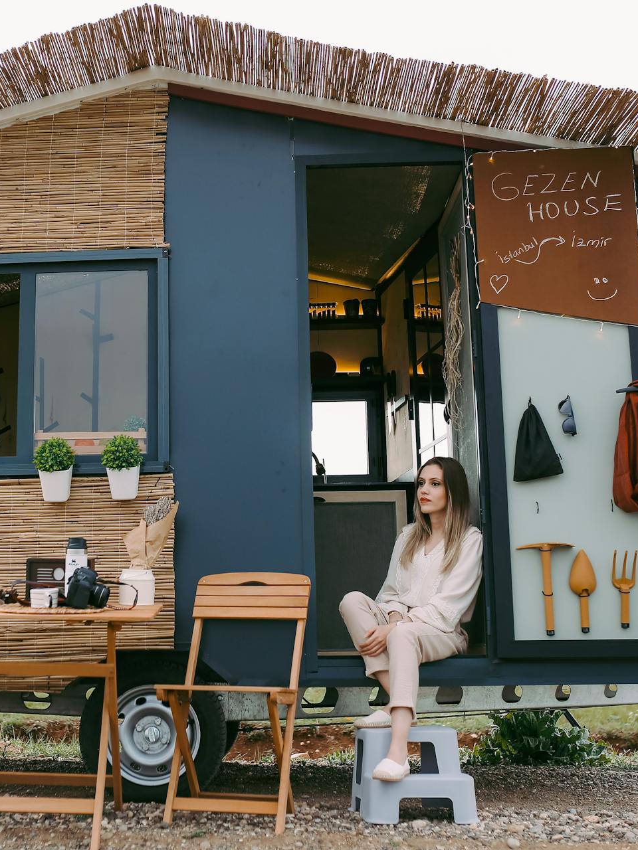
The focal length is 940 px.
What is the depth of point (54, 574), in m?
3.709
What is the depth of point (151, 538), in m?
4.102
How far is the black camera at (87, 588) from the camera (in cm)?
349.4
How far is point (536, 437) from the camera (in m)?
4.133
